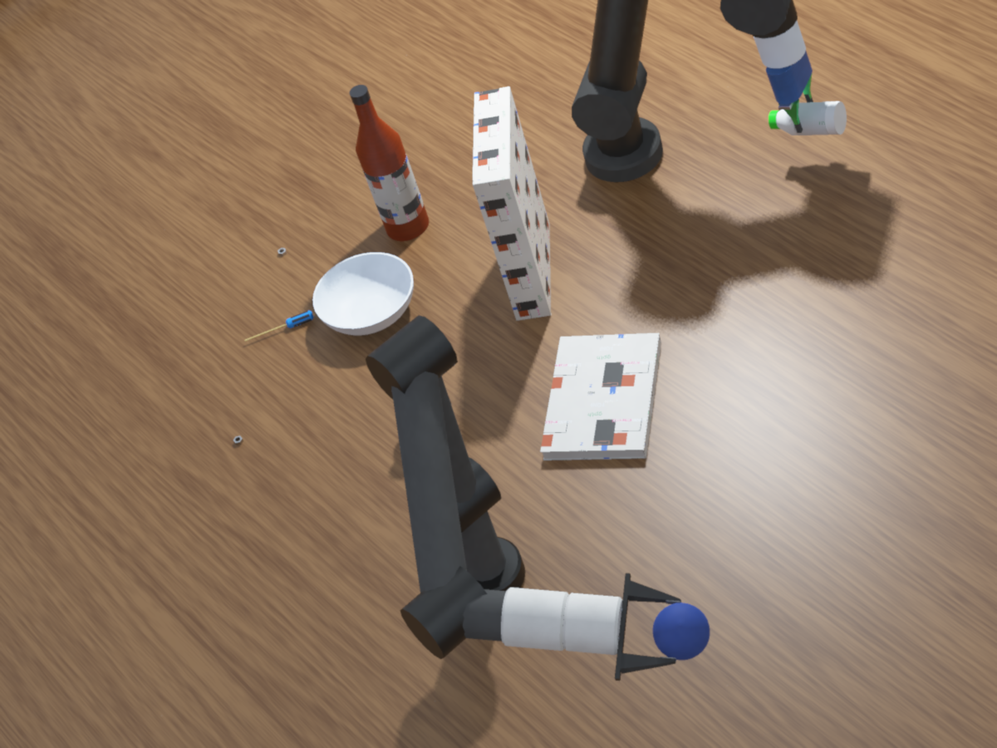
Q: From the box at pixel <512, 203>, how far is the ball at pixel <681, 631>? I need it in feet. Tell me briefly.
A: Estimated: 2.9 feet.
Q: Let me know the depth of the screwdriver at pixel <292, 322>. I need it in feet. Answer in a sentence.
A: I'd estimate 10.4 feet.
Q: How far is the box at pixel <512, 203> beyond the ball at pixel <681, 631> as seen from the camera? I need it in feet. Tell me briefly.
A: About 2.2 feet further away.
Q: Between the screwdriver at pixel <292, 322> and the bottle at pixel <388, 172>, what's the distance? I need it in feet. Tell me briefly.
A: Approximately 1.0 feet.
Q: how far pixel <654, 135> from pixel <350, 692>
I need it in feet. Tell me briefly.
A: About 3.6 feet apart.
Q: Estimate depth: the bottle at pixel <388, 172>. I need it in feet. Tell me briefly.
A: Roughly 10.3 feet from the viewpoint.
Q: the depth at pixel <350, 692>? I need it in feet. Tell me briefly.
A: About 8.8 feet.
Q: What's the z-distance of pixel <387, 209> from the camera? I need it in feet. Tell me briefly.
A: 10.5 feet, roughly.
